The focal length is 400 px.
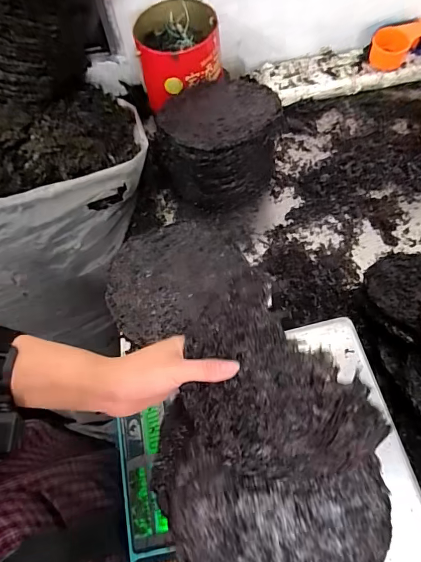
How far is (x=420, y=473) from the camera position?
0.485 meters

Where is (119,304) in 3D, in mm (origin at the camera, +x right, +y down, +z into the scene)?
(-123, 36, 559)

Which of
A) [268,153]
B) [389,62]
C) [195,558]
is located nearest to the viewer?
[195,558]

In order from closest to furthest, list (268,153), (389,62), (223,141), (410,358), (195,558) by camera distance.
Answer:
(195,558)
(410,358)
(223,141)
(268,153)
(389,62)

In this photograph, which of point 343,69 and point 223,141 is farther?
point 343,69

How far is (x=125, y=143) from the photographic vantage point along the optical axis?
752mm

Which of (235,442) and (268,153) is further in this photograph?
(268,153)

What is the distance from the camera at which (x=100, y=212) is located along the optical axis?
0.700 meters

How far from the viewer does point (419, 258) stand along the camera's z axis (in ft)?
2.201

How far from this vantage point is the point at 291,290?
26.66 inches

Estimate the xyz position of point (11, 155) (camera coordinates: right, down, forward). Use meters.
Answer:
(-0.325, -0.203, 0.690)

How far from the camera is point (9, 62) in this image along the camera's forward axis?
0.719 metres

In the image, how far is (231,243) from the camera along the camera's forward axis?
59.7 cm

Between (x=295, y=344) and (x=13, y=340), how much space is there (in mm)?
246

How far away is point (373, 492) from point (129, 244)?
1.457 ft

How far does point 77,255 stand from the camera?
27.05 inches

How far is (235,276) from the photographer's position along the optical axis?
15.50 inches

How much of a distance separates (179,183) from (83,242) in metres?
0.206

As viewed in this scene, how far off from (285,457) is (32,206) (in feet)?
1.720

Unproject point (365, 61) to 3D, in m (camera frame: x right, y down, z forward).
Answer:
(0.352, -0.487, 0.898)

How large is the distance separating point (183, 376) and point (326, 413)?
0.135 meters

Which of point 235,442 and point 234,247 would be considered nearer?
point 235,442

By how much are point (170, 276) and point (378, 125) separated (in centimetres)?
61.1
